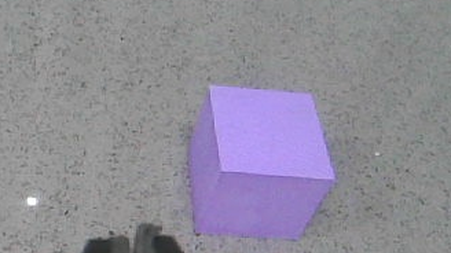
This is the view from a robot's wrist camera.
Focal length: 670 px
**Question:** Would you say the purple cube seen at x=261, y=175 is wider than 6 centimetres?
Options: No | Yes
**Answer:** Yes

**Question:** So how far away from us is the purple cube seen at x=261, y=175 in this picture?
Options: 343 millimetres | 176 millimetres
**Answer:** 343 millimetres

